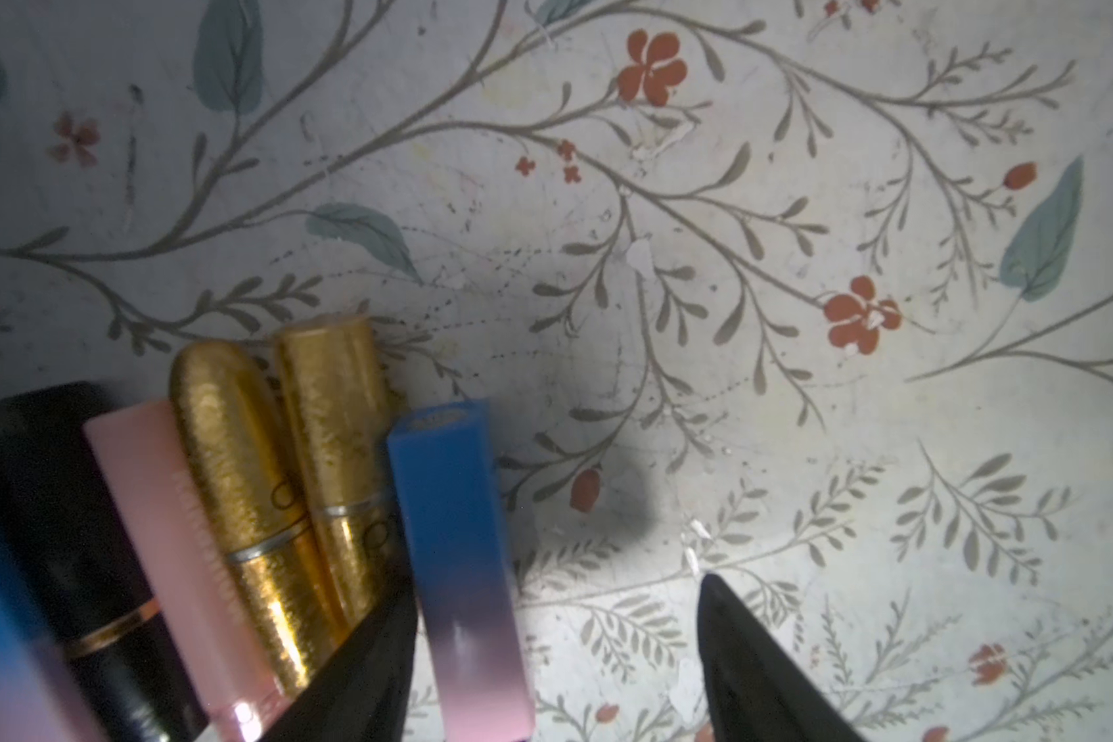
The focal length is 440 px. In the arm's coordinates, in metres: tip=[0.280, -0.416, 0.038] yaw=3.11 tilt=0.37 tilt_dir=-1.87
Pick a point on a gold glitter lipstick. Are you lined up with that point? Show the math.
Gold glitter lipstick: at (222, 399)
Going straight down, the gripper lands at: (546, 551)
Offset right in the image: about -0.065 m
Offset up in the image: about 0.042 m
Image right, in the arm's axes = (cos(yaw), sin(yaw)) = (cos(3.11), sin(3.11)) = (-1.000, 0.032)
Image up, in the arm's axes = (-sin(yaw), cos(yaw)) = (-0.032, -1.000)
Move = offset right * image right + offset up * image up = -0.065 * (-1.000, 0.032) + 0.042 * (-0.032, -1.000) = (0.064, -0.044) m
Goal = tip + move = (0.280, -0.416) + (0.064, -0.044) = (0.344, -0.460) m
Distance to move = sqrt(0.064^2 + (-0.044)^2) = 0.078 m
Lined up (within 0.02 m)? 0.078 >= 0.02, so no
